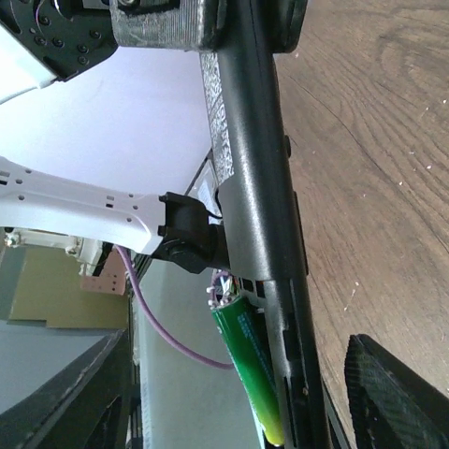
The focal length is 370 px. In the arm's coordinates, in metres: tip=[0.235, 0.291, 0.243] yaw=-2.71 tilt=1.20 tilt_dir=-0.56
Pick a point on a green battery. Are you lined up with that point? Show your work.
Green battery: at (233, 315)
Where the gripper would land if lowered straight down: (264, 357)
Gap right in the image ≈ -0.004 m
Gap up in the image ≈ 0.011 m
Image right, in the arm's axes = (cos(yaw), sin(yaw)) = (cos(-2.71), sin(-2.71)) = (-0.908, -0.418)
Image up, in the arm's axes = (-sin(yaw), cos(yaw)) = (0.418, -0.908)
Move = gap right · image right + gap up · image up = -0.004 · (-0.908, -0.418) + 0.011 · (0.418, -0.908) = (0.008, -0.008) m
Goal = tip + move = (0.235, 0.291) + (0.008, -0.008) = (0.243, 0.283) m
Distance to move = √(0.008² + (-0.008)²) = 0.011 m
Lined up (within 0.02 m)? 0.011 < 0.02, so yes
